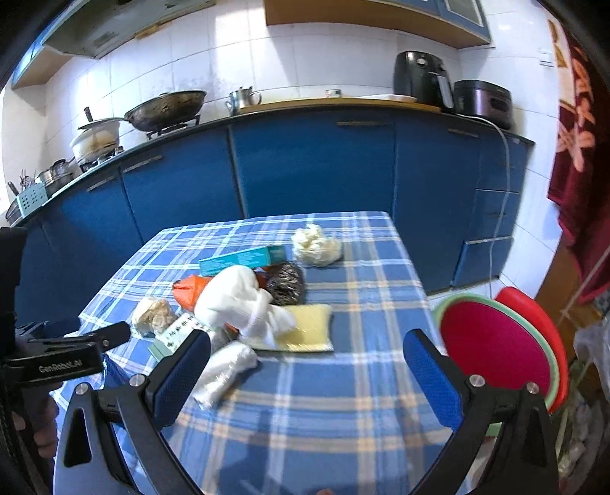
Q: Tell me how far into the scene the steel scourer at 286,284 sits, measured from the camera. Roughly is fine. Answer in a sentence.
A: The picture puts the steel scourer at 286,284 at a depth of 10 in.
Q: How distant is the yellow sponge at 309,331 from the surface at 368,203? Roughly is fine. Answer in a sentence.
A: The straight-line distance between the surface at 368,203 and the yellow sponge at 309,331 is 23 in.
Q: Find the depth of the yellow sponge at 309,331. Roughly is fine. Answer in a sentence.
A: Looking through the camera, the yellow sponge at 309,331 is about 8 in away.
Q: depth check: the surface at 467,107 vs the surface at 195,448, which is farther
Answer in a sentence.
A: As for the surface at 467,107 and the surface at 195,448, the farther away is the surface at 467,107.
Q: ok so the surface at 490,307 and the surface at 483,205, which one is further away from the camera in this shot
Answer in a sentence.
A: From the camera's viewpoint, the farther of the surface at 490,307 and the surface at 483,205 is the surface at 483,205.
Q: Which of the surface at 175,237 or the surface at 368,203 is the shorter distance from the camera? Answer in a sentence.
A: Of the surface at 175,237 and the surface at 368,203, the camera is closer to the surface at 175,237.
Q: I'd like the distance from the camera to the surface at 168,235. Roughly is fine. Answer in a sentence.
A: The surface at 168,235 is at a depth of 19 in.
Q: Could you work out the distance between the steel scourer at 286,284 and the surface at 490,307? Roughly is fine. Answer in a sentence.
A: The straight-line distance between the steel scourer at 286,284 and the surface at 490,307 is 14 in.
